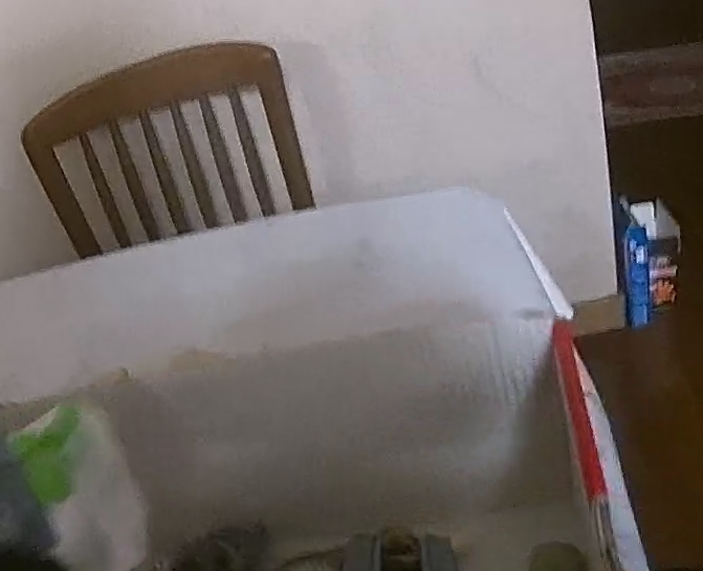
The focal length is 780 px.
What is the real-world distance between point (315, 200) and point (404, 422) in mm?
1124

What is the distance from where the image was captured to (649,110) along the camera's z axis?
2431mm

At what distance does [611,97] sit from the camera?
8.317ft

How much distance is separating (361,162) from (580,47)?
43.9 cm

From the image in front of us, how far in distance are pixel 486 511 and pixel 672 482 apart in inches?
40.63

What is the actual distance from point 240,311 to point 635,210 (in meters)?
1.20

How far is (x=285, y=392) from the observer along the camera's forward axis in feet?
1.04

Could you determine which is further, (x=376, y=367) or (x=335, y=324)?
(x=335, y=324)

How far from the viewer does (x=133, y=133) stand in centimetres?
130.5

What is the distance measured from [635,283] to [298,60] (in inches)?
31.49

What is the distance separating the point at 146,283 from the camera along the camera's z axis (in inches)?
24.91

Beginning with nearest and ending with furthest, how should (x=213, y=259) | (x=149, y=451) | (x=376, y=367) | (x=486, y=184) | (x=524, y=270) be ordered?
(x=376, y=367)
(x=149, y=451)
(x=524, y=270)
(x=213, y=259)
(x=486, y=184)

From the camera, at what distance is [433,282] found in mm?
527

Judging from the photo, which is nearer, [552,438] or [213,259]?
[552,438]

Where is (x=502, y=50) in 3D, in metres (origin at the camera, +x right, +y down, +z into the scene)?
(0.252, -0.407, 1.284)

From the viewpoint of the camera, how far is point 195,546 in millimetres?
323

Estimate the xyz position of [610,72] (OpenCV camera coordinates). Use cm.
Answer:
(93.2, -79.9, 268.6)

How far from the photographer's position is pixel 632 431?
1.35 m

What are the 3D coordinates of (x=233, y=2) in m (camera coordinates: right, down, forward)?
(-0.199, -0.472, 1.229)

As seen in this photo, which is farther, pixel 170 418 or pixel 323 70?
pixel 323 70

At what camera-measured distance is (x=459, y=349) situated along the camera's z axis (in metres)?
0.30

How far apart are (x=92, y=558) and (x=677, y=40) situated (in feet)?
10.06

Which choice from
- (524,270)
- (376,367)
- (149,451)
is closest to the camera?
(376,367)
